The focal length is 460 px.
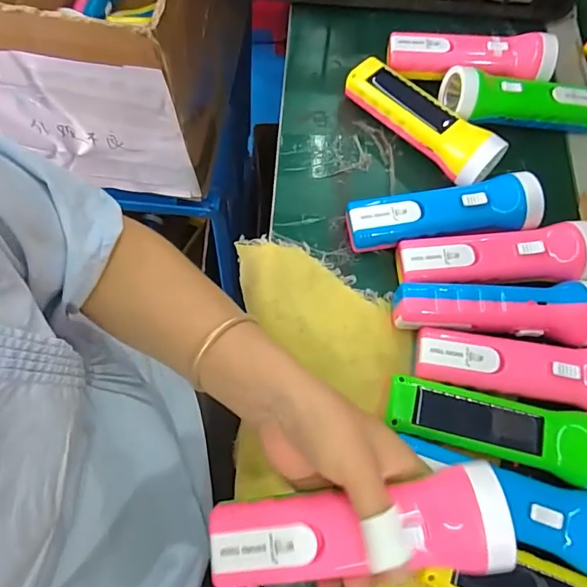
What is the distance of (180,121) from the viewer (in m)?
0.46

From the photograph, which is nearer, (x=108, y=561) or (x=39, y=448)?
(x=39, y=448)

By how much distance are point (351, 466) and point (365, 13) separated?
0.48m

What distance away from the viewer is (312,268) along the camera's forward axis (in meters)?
0.40

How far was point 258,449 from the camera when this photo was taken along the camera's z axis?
0.35 m

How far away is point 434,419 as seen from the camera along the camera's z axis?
330 millimetres

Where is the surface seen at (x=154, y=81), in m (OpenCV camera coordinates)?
(-0.126, -0.192, 0.410)

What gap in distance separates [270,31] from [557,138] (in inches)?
39.19

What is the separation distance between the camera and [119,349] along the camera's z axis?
431 millimetres

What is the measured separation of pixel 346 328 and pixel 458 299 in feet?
0.30

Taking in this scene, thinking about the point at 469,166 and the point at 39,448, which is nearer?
the point at 39,448

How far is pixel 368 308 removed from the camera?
382mm

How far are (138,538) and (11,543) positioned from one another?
185 millimetres

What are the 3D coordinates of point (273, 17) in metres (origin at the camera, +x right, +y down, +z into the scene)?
(-0.052, -0.723, 1.165)

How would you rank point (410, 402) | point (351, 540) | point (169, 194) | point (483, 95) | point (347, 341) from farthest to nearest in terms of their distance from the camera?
1. point (169, 194)
2. point (483, 95)
3. point (347, 341)
4. point (410, 402)
5. point (351, 540)

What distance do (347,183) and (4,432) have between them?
1.069 ft

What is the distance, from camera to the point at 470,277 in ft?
1.20

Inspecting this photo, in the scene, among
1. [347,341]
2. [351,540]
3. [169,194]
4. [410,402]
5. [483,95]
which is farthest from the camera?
[169,194]

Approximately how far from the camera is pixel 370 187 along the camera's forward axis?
1.393ft

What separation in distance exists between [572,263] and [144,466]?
398 mm

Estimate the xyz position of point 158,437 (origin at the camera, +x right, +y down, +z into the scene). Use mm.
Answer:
(-118, 126, 411)

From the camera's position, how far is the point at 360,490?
0.777 ft

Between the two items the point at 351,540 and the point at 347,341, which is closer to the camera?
the point at 351,540
